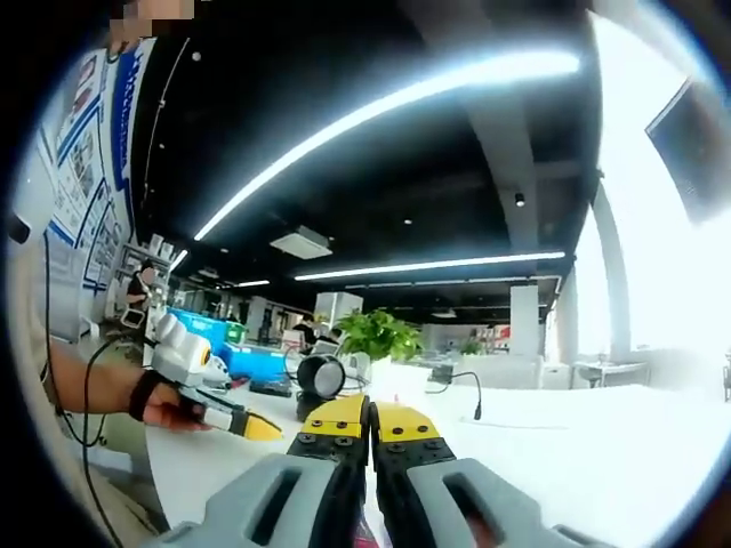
> Guess how far the potted plant located at (376,335) is from the lens.
94.4 cm
> Work out whether the surface at (224,128) or the round lamp located at (320,377) is the more distant one.
the surface at (224,128)
> Which object lies further away from the lens, the surface at (490,378) or the surface at (290,158)?
the surface at (290,158)
> closer one? the surface at (340,372) / the surface at (441,389)
the surface at (340,372)
> Is the surface at (439,451) in front of the surface at (246,262), as seen from the camera? Return a boolean.
true
> what is distance between the potted plant located at (376,335) and the round lamp located at (320,377)
54.6 cm
